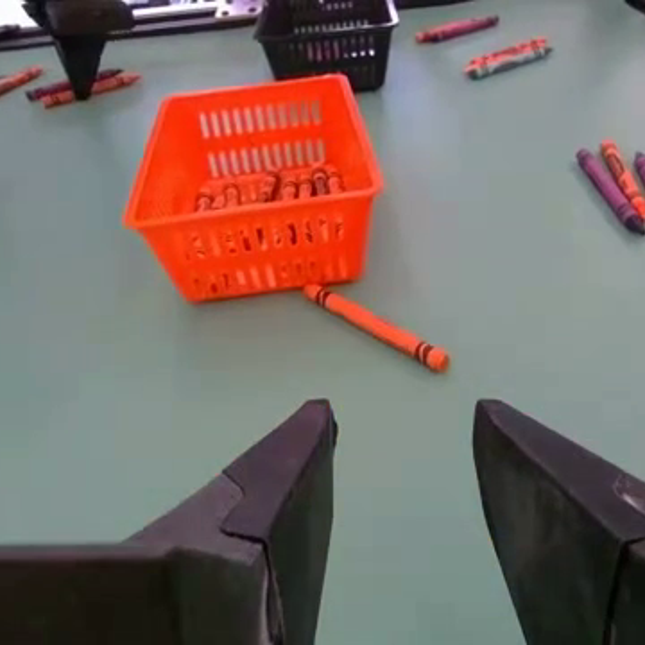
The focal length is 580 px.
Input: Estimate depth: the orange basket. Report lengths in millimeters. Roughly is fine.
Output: 395 mm
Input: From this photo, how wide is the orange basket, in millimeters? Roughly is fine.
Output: 126 mm
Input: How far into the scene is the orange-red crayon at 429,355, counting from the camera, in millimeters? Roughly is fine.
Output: 295 mm
